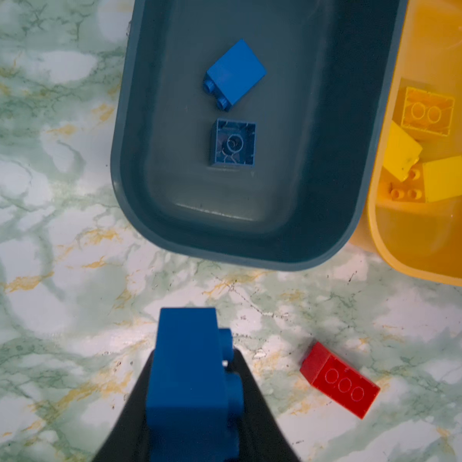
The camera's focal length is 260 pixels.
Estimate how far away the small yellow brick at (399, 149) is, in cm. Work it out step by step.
Actual size ≈ 3.3 cm
Endpoints: (386, 169), (409, 135)
Size in pixels = √((409 - 386)² + (169 - 135)²) = 41 px
Distance = focal length · actual size / size in pixels = 260 · 3.3 / 41 = 20.9 cm
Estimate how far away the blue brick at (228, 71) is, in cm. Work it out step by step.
Actual size ≈ 3.2 cm
Endpoints: (218, 60), (247, 91)
Size in pixels = √((247 - 218)² + (91 - 60)²) = 42 px
Distance = focal length · actual size / size in pixels = 260 · 3.2 / 42 = 19.8 cm
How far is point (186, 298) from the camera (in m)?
0.229
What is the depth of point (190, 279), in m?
0.228
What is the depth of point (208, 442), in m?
0.064
